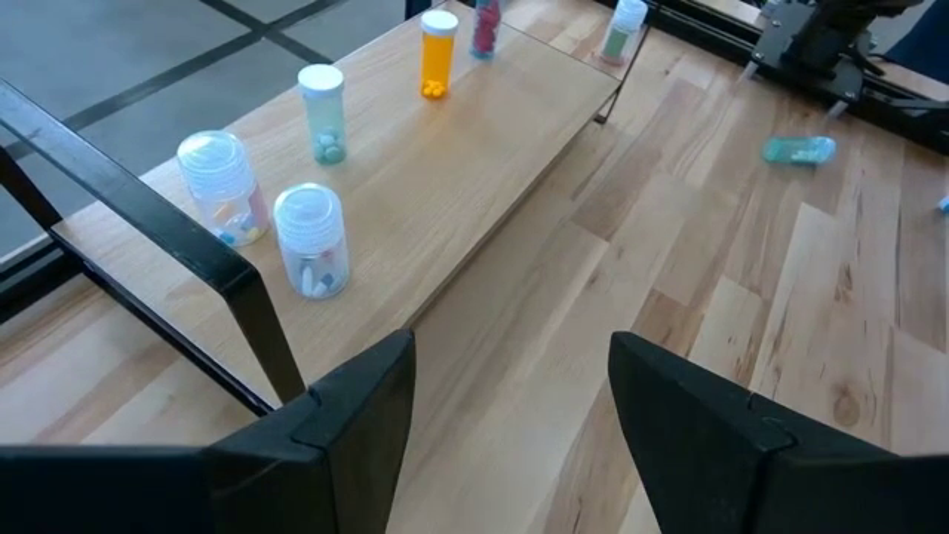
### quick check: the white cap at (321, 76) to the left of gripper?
yes

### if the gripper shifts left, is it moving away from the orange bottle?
no

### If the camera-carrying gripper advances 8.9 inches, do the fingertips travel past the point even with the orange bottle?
no

